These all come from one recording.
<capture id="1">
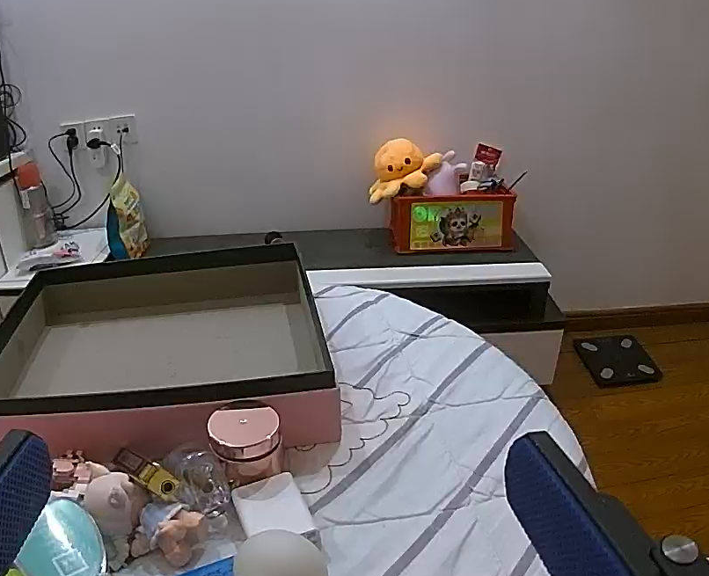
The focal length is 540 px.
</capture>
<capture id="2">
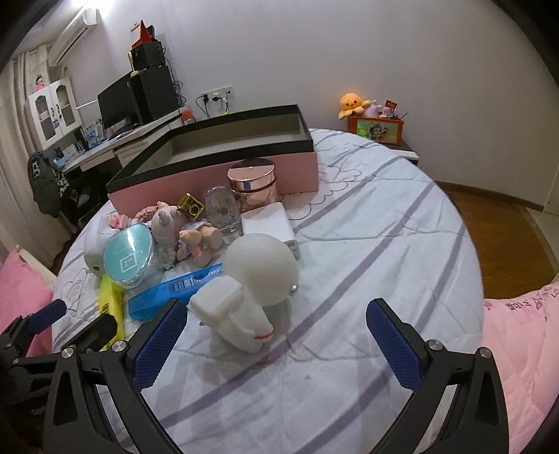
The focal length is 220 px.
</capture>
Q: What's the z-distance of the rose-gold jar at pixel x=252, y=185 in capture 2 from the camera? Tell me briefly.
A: Roughly 177 mm from the viewpoint.
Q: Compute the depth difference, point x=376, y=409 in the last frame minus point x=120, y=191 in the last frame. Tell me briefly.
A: Approximately -148 mm.
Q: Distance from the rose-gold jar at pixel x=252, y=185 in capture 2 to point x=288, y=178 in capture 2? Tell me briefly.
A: Estimated: 55 mm.
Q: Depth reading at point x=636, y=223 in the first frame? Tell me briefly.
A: 1647 mm, roughly.
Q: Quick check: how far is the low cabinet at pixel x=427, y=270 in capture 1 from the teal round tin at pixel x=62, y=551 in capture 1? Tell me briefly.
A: roughly 1168 mm
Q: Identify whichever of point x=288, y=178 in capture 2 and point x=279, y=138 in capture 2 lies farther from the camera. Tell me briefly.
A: point x=279, y=138 in capture 2
